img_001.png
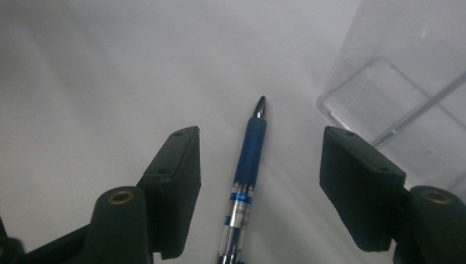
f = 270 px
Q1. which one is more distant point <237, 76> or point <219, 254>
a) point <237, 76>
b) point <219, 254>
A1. a

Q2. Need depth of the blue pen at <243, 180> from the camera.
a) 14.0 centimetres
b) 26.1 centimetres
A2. a

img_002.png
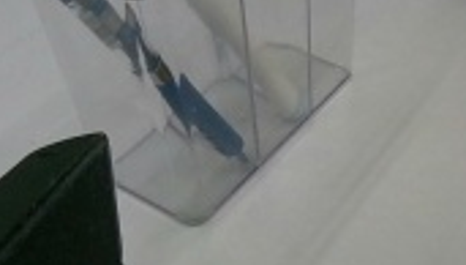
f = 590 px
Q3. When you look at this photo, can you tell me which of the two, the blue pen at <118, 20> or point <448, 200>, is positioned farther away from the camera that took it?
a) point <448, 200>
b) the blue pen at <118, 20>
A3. a

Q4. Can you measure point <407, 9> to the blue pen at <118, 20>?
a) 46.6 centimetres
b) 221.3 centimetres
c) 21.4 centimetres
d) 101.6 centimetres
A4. c

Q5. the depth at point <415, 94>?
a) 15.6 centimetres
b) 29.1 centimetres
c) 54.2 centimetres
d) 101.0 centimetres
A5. b

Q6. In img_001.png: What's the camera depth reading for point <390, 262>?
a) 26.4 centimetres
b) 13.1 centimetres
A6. b

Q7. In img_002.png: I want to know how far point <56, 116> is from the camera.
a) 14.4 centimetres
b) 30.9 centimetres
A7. b

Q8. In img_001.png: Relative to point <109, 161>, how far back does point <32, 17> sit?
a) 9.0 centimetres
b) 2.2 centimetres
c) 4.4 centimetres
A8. c

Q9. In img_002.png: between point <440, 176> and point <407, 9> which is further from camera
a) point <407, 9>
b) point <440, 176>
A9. a

